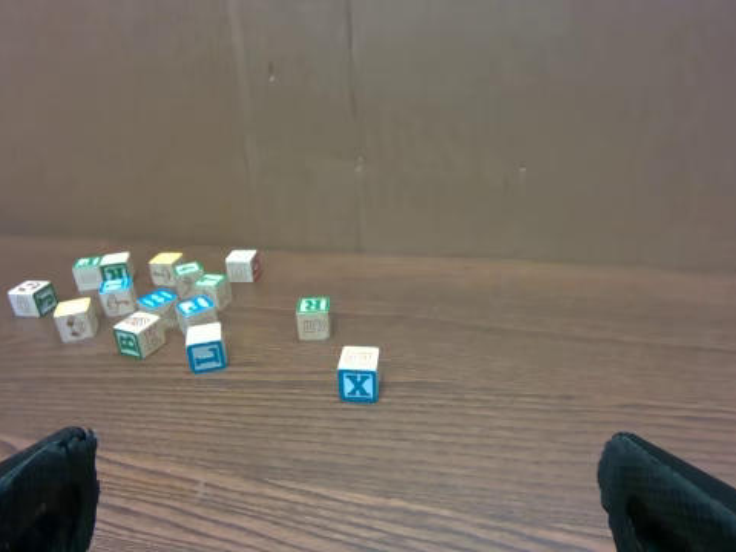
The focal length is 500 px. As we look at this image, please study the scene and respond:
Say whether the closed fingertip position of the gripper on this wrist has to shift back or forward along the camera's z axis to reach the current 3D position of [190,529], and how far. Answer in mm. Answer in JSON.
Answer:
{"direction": "forward", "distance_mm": 197}

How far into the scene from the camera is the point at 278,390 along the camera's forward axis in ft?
1.327

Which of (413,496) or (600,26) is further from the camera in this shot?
(600,26)

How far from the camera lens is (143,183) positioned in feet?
2.306

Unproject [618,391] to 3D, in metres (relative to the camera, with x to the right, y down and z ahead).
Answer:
(0.194, 0.090, 0.385)

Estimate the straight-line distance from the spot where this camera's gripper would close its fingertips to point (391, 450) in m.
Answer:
0.261

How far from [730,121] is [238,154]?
550 millimetres

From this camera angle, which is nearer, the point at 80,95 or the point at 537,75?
the point at 537,75

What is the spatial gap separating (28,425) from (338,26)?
48.2cm

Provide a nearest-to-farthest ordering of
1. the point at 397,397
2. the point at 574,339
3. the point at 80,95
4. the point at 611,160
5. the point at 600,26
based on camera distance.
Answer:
the point at 397,397 < the point at 574,339 < the point at 600,26 < the point at 611,160 < the point at 80,95

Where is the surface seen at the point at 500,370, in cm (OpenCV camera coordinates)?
(11.0, 7.8, 41.6)

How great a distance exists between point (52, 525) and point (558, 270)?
22.44 inches

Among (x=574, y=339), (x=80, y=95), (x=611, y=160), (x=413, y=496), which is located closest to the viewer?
(x=413, y=496)

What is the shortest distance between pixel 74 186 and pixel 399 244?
50.5 cm

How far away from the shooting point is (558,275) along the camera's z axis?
0.571 meters

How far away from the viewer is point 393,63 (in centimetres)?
54.7

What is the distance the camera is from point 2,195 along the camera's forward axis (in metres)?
0.800

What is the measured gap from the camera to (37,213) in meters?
0.793

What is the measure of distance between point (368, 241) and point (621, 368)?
1.111 ft

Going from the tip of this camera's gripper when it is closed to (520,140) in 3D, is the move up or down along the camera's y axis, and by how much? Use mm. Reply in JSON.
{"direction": "up", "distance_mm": 185}

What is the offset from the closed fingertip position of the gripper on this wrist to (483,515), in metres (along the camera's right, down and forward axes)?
(0.069, 0.107, 0.197)

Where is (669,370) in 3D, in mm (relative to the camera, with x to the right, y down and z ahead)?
(246, 77, 406)

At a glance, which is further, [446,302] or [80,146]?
[80,146]

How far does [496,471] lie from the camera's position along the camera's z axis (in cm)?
32.1

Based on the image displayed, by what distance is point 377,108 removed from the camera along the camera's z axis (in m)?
0.572

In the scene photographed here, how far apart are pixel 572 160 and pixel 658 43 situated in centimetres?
13.2

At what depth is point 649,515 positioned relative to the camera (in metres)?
0.081
